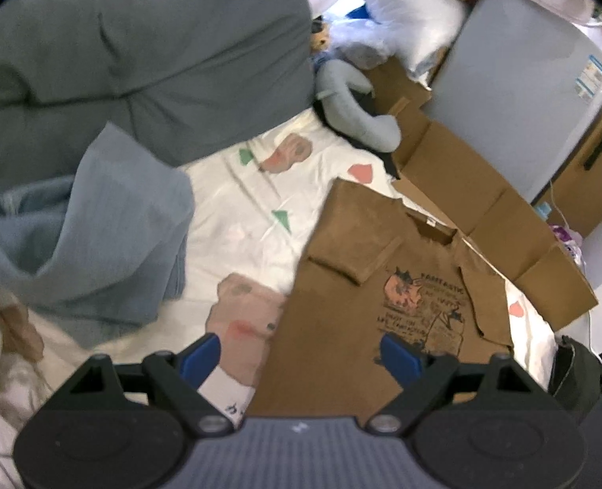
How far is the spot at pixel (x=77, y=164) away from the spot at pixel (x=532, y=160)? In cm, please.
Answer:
104.0 centimetres.
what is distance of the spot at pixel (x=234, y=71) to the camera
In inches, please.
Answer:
19.7 inches.
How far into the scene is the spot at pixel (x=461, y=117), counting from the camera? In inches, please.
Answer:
28.1 inches.
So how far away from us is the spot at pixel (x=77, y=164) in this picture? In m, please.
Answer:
0.349 metres.
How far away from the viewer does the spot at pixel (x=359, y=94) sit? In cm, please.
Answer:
74.0 centimetres.
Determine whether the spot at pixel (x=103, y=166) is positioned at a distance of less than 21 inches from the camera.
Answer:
Yes.
